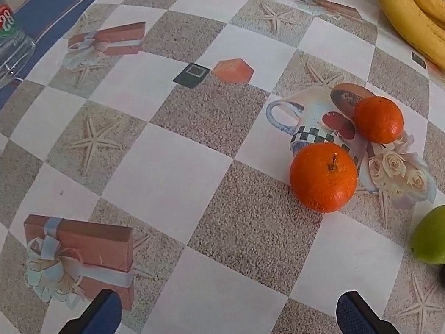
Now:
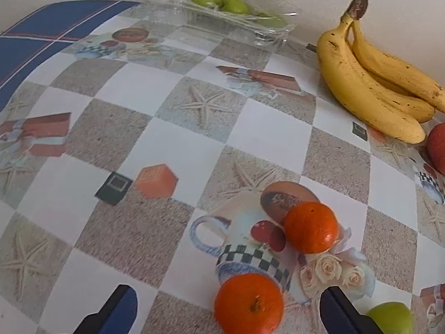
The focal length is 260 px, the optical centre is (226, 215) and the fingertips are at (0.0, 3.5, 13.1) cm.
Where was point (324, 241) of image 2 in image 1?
[391, 131]
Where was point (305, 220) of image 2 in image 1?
[374, 108]
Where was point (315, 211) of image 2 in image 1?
[382, 102]
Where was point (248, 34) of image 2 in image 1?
out of view
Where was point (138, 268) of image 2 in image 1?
[214, 139]
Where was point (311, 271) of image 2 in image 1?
[379, 163]
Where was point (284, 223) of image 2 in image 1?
[353, 116]
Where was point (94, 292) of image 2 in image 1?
[165, 160]
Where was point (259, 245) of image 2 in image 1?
[330, 130]
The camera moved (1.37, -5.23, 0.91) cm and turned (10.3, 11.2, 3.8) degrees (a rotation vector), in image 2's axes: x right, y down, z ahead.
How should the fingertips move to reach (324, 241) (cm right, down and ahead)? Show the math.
In image 1: (391, 131)
Lens distortion: too large to triangulate
Estimated depth: about 15.9 cm
Right of the camera: about 6.3 cm
Down from the camera: about 1.7 cm
Offset = (right, down, depth) - fingertips = (6.3, 1.7, 15.9) - (0.0, 3.5, 13.1) = (6.3, -1.8, 2.8) cm
Is that point where the fingertips would close? no
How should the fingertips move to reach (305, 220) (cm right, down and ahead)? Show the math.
In image 1: (374, 108)
Lens distortion: too large to triangulate
Estimated depth: about 16.1 cm
Right of the camera: about 5.1 cm
Down from the camera: about 0.4 cm
Offset = (right, down, depth) - fingertips = (5.1, 0.4, 16.1) - (0.0, 3.5, 13.1) = (5.1, -3.1, 3.0) cm
Is that point where the fingertips would close? no
